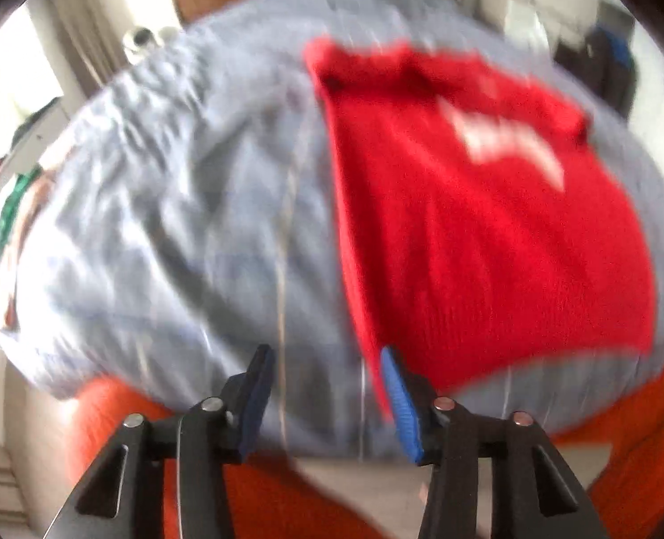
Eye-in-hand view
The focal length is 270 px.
**Next, the distance between point (216, 264) and point (552, 262). Report lengths in centimeters.**
~21.2 cm.

**Quick one: point (498, 136) nearer the lens than point (216, 264)? Return a boolean.**
False

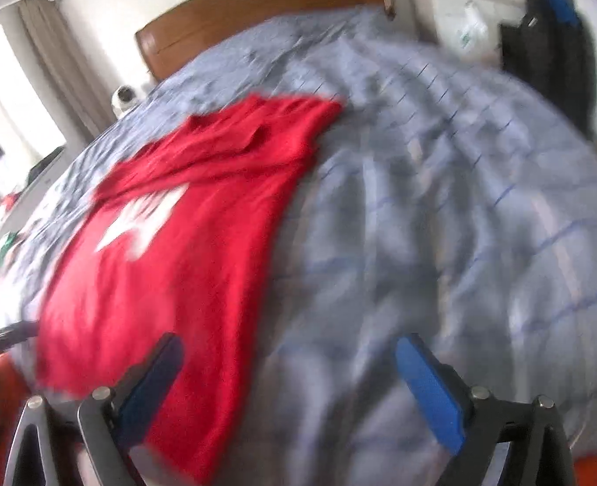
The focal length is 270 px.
**Next, the distance between point (164, 325) and point (288, 70). Report lengths in centimeters.**
~64.2 cm.

**Quick one: point (234, 249) nearer the lens than point (288, 70)? Return a boolean.**
True

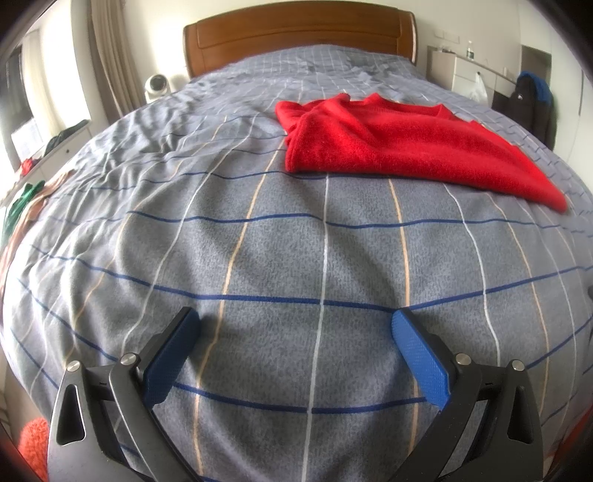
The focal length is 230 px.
**Next, the distance between point (238, 156) and point (455, 168). Report lengths in centimeters.**
~19.7 cm.

**Quick one: point (238, 156) nearer the lens than point (300, 275)? Return a boolean.**
False

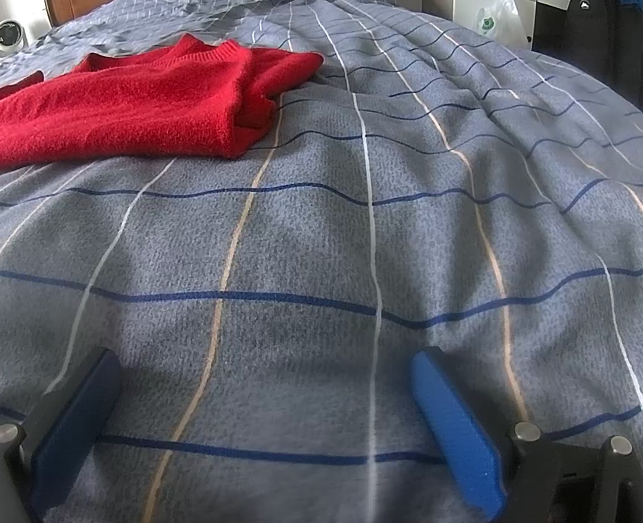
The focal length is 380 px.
**Next, the distance between point (420, 323) and point (506, 222). Report lengths in centimeters.**
~6.8 cm.

**Quick one: point (352, 420) nearer the lens than point (506, 222)? Return a boolean.**
True

